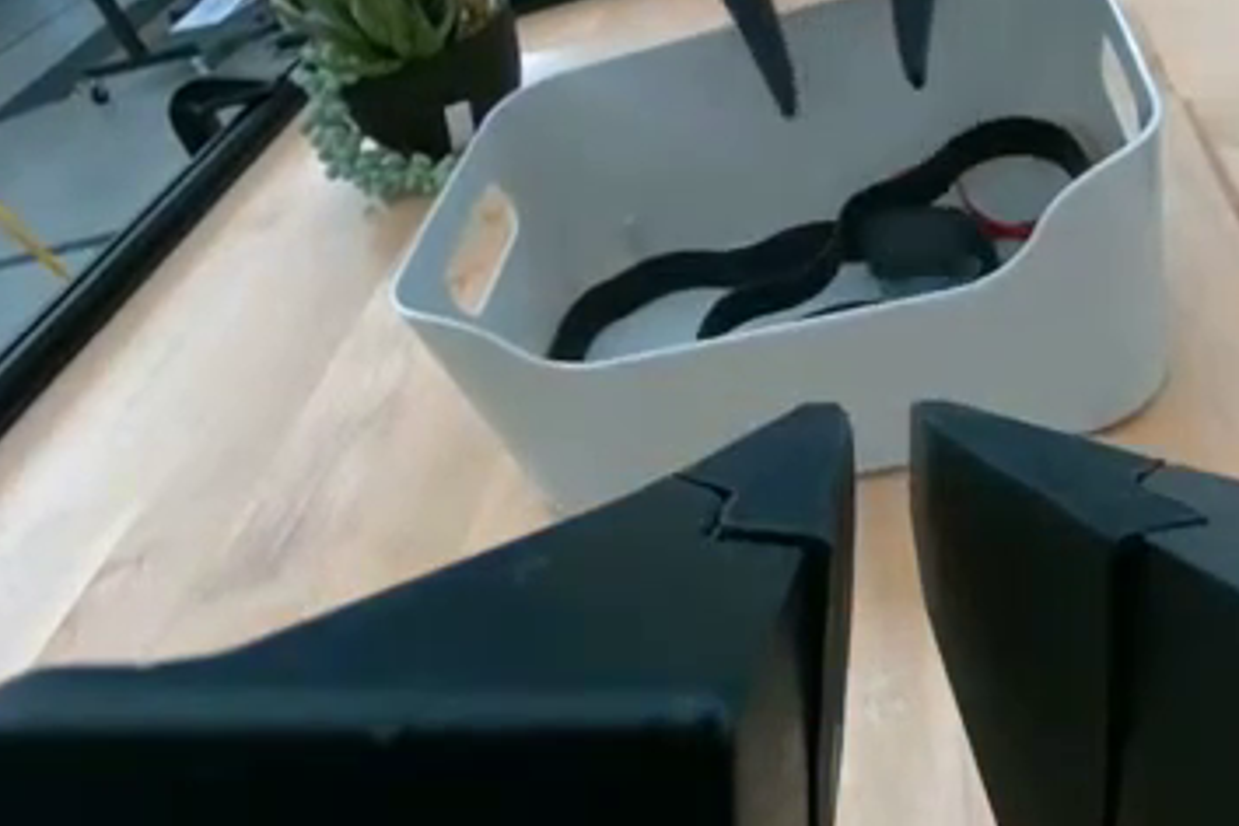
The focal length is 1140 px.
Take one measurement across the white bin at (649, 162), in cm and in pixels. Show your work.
Physical span ≈ 18.0 cm
Opposite edges: (407, 321), (1155, 171)
Span in the image = √((1155 − 407)² + (321 − 171)²) = 763 px
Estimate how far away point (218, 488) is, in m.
0.391
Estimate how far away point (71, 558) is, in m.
0.384
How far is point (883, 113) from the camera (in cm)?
37.7
